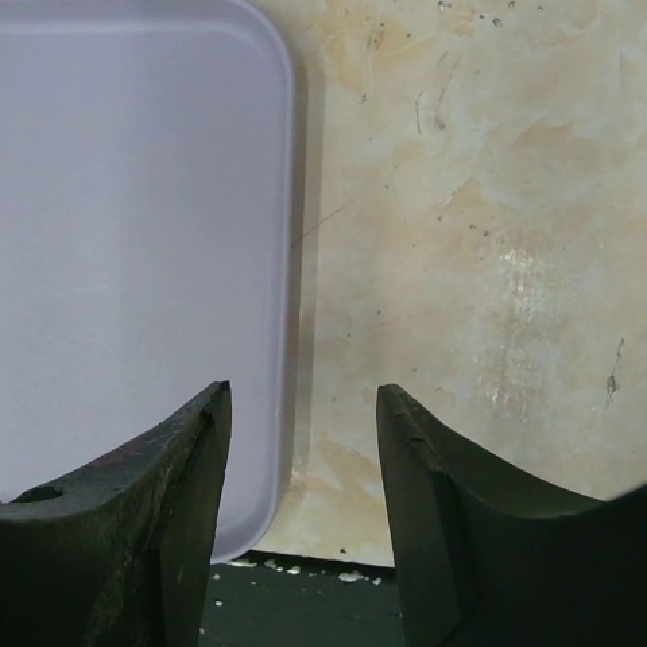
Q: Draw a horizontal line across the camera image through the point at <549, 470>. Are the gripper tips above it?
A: yes
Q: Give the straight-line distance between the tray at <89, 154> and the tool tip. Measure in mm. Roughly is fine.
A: 144 millimeters
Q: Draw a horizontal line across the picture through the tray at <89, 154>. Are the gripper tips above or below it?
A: below
